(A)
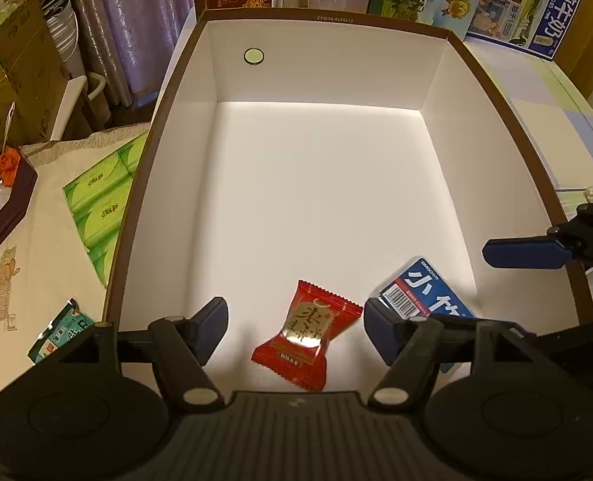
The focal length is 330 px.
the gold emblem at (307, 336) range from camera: 8 inches
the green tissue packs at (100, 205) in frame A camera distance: 19 inches
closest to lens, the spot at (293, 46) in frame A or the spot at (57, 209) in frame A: The spot at (293, 46) in frame A
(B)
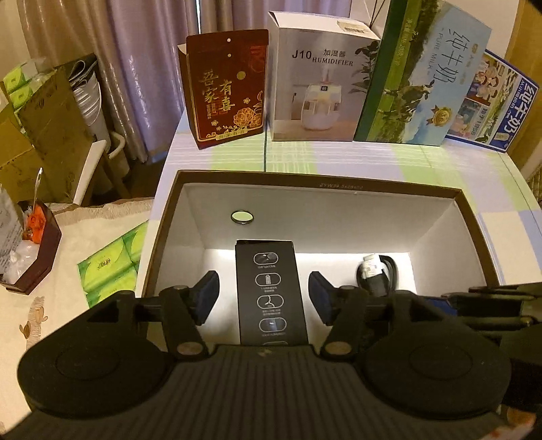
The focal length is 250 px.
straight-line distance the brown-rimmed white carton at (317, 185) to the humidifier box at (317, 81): 8 inches
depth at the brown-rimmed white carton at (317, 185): 7 inches
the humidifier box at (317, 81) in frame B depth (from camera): 12 inches
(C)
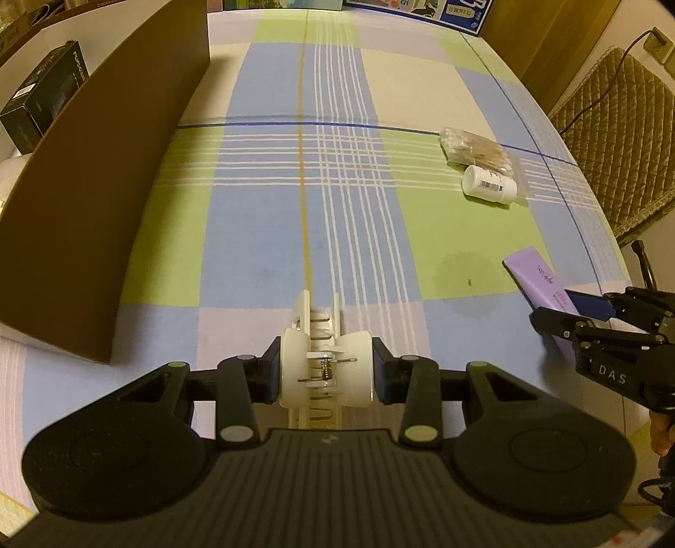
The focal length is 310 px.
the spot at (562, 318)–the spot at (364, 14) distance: 21 inches
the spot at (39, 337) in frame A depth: 17 inches
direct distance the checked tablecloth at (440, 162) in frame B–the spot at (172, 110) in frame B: 52 inches
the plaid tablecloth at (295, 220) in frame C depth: 9 inches
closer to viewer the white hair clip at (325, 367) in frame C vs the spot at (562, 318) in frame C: The white hair clip at (325, 367) in frame C
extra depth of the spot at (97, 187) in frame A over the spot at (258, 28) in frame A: 9 inches
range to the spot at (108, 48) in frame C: 4 inches
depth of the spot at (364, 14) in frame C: 16 inches
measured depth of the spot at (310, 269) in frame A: 10 inches
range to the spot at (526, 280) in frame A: 7 inches
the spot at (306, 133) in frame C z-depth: 10 inches
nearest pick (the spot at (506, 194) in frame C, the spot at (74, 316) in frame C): The spot at (74, 316) in frame C
